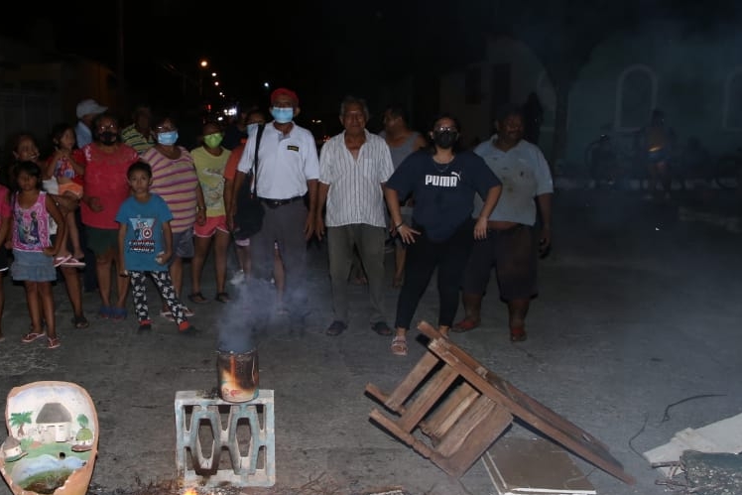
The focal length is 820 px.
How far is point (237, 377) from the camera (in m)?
4.38
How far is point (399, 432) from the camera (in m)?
4.55
